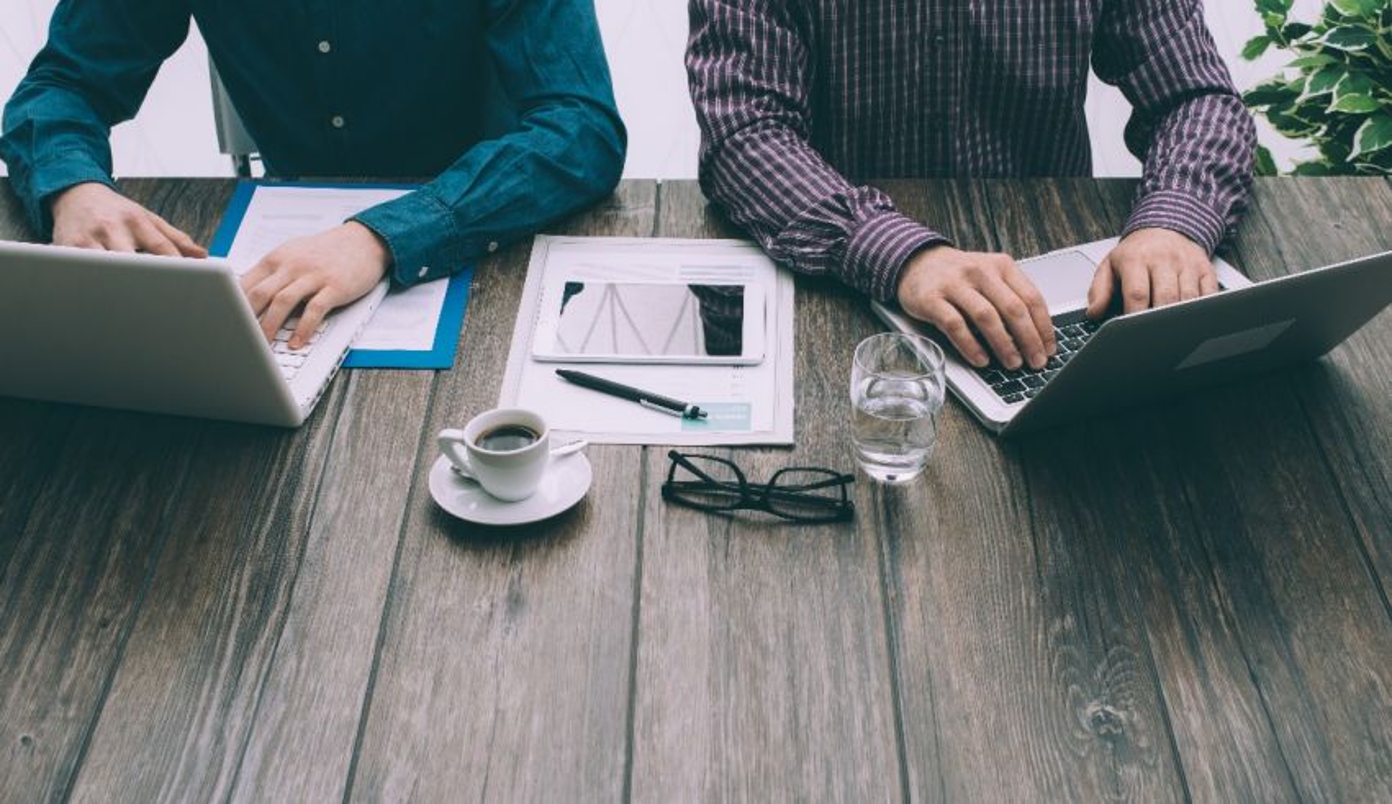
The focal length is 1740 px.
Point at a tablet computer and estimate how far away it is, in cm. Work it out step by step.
Position in the image: (652, 323)
Edges: (539, 326), (763, 323)
Apparent span = sqrt((763 - 539)^2 + (326 - 323)^2) = 224 px
Actual span: about 18.2 cm
Distance = focal length * actual span / apparent span = 1740 * 18.2 / 224 = 141.4 cm
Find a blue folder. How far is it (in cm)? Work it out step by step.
Position in the image: (366, 354)
Edges: (231, 200), (454, 351)
Apparent span = sqrt((454 - 231)^2 + (351 - 200)^2) = 269 px
Actual span: about 21.9 cm
Distance = focal length * actual span / apparent span = 1740 * 21.9 / 269 = 141.7 cm
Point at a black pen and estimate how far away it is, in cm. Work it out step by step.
Position in the image: (632, 393)
Edges: (555, 370), (705, 416)
Apparent span = sqrt((705 - 555)^2 + (416 - 370)^2) = 157 px
Actual span: about 12.0 cm
Distance = focal length * actual span / apparent span = 1740 * 12.0 / 157 = 133.0 cm
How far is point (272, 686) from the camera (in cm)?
114.5
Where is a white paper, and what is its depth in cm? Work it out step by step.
Position in the image: (693, 383)
Edges: (516, 325), (791, 370)
Apparent span = sqrt((791 - 516)^2 + (370 - 325)^2) = 279 px
Actual span: about 21.9 cm
Distance = focal length * actual span / apparent span = 1740 * 21.9 / 279 = 136.6 cm
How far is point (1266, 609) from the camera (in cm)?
119.6
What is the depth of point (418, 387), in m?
1.358
